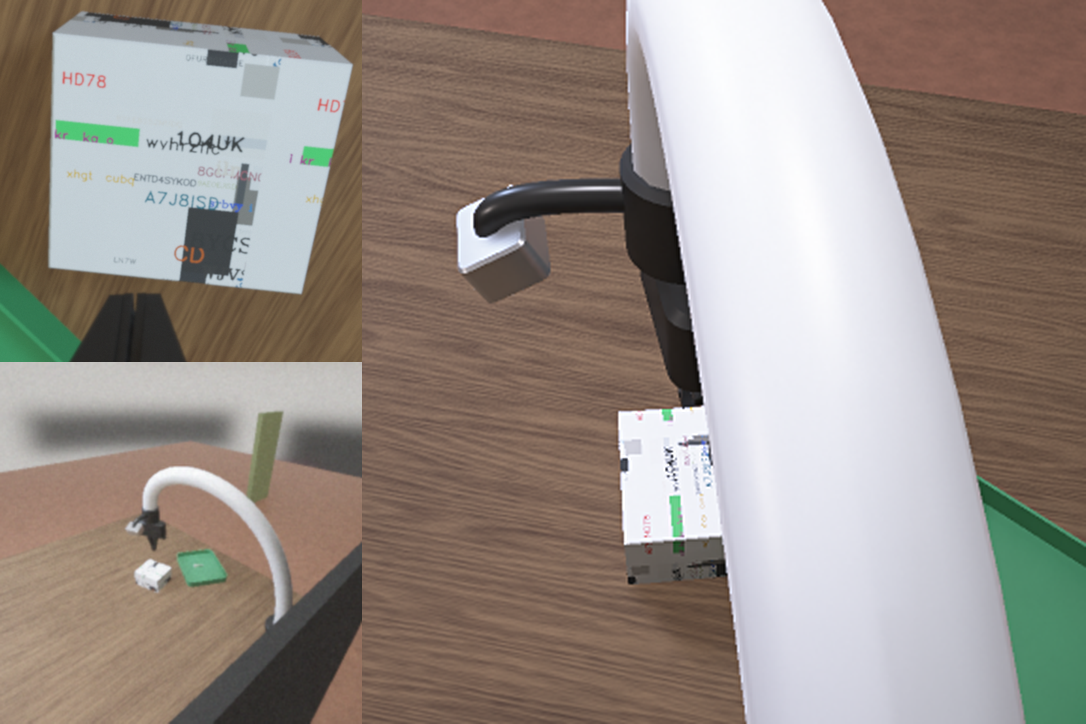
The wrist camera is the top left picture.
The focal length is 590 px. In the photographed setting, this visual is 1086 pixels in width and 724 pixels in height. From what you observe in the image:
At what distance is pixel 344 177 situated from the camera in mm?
258

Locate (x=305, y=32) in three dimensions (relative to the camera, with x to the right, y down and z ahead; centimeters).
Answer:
(4.9, -5.8, 23.5)

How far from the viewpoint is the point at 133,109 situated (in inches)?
7.57

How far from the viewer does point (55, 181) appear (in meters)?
0.203

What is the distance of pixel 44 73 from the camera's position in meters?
0.243

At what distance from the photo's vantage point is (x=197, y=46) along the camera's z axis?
18.8cm

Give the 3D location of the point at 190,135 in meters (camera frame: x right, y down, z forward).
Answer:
(0.003, -0.015, 0.195)

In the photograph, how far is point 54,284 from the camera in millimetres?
282

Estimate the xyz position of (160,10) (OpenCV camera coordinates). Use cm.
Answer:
(-0.8, -6.7, 23.2)

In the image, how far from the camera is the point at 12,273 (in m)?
0.281

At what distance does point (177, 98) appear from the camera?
0.625 ft

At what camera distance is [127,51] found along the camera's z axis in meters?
0.185
